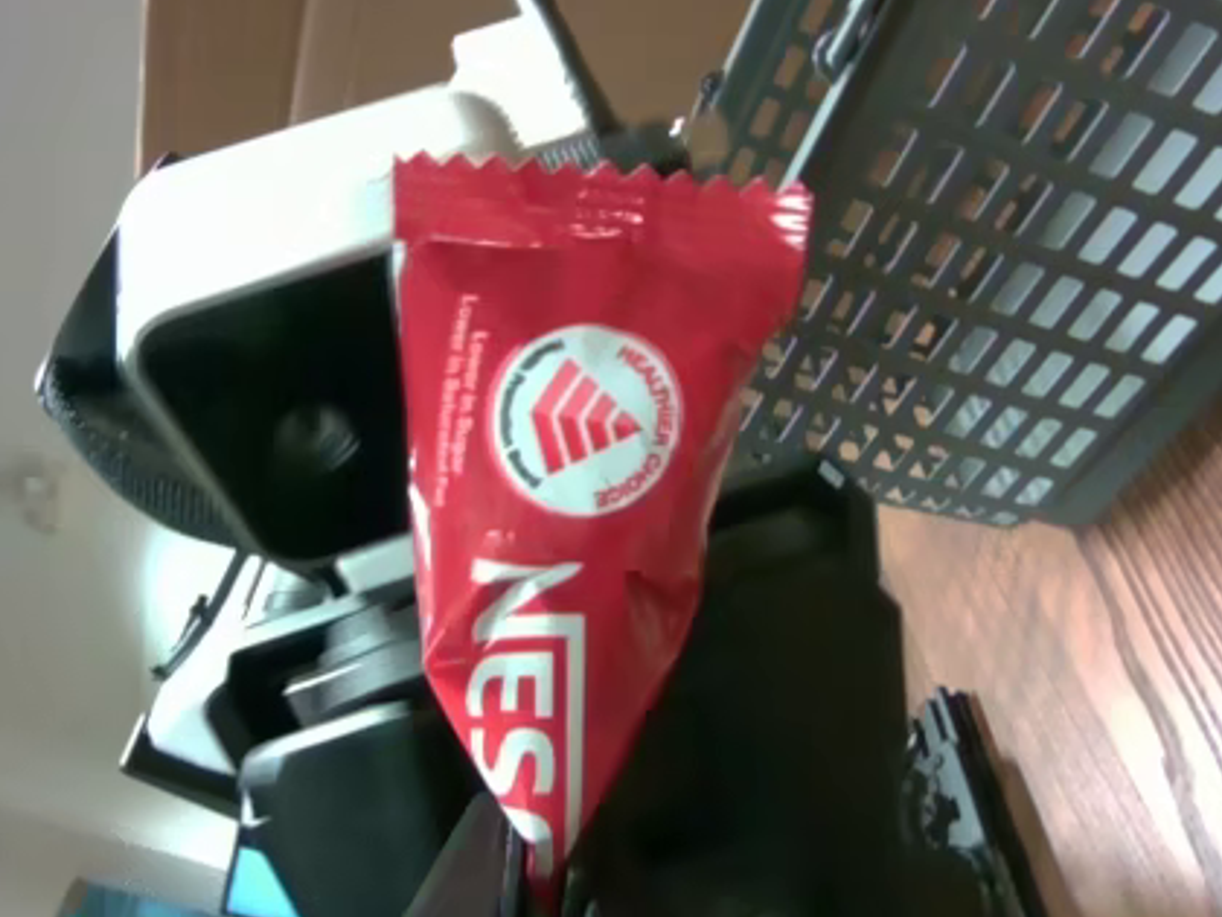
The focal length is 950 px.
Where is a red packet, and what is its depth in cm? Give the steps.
Location: (594, 283)
Endpoints: (563, 864), (604, 169)
Size in the image = sqrt((604 - 563)^2 + (864 - 169)^2) = 696 px
Real size ≈ 5.6 cm
Depth = focal length * real size / size in the image = 950 * 5.6 / 696 = 7.6 cm
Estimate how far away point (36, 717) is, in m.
3.624
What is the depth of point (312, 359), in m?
0.098
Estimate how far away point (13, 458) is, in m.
3.056
